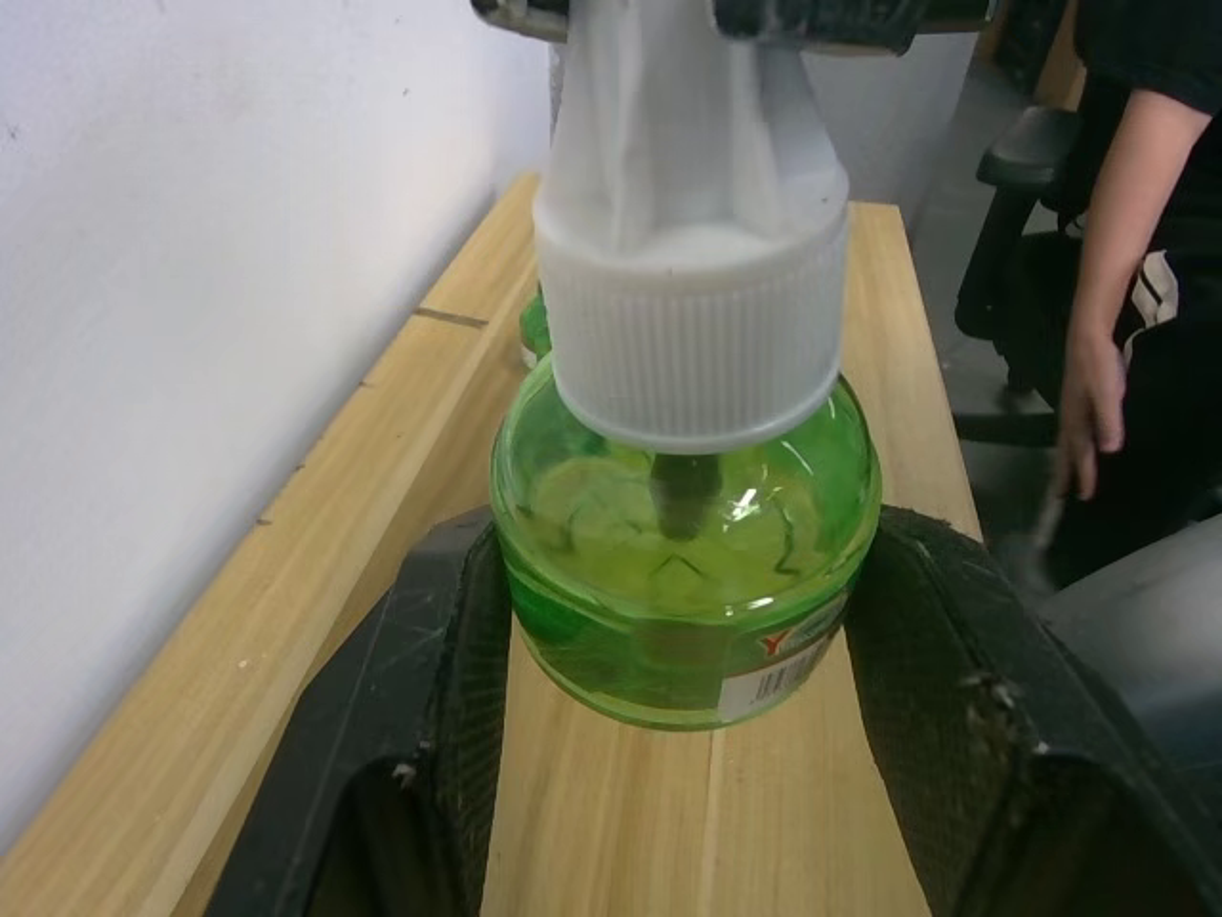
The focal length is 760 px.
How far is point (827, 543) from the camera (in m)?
0.075
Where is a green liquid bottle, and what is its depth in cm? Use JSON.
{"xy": [697, 597], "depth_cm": 7.3}
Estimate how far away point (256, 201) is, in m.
0.299
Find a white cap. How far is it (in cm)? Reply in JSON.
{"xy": [694, 199], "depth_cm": 5.6}
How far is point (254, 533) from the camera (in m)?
0.302
